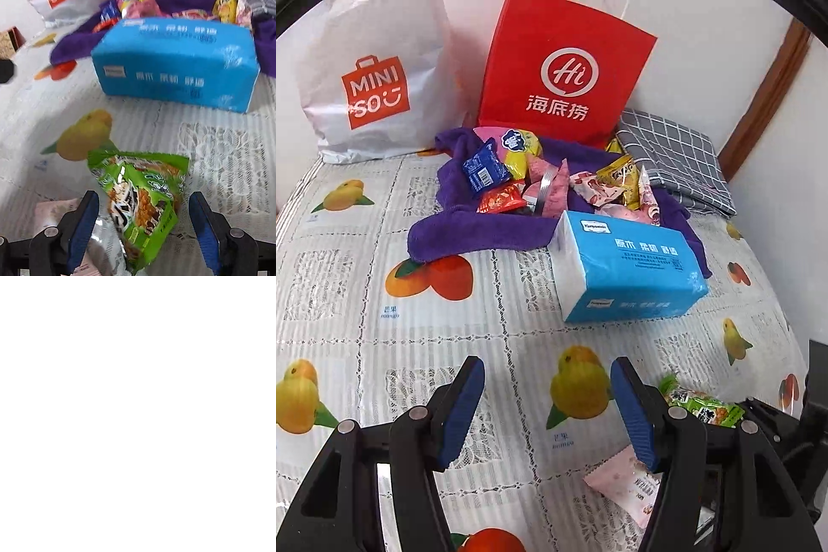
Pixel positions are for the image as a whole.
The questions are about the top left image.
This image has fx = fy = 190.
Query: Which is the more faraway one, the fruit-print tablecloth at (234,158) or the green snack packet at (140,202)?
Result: The fruit-print tablecloth
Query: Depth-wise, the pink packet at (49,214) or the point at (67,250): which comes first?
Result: The point at (67,250)
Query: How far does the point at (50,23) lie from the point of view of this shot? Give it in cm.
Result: 42.8cm
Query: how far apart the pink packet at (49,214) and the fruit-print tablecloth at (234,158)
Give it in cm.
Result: 15.9cm
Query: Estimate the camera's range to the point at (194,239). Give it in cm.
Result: 11.2cm
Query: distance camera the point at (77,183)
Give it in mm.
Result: 152mm
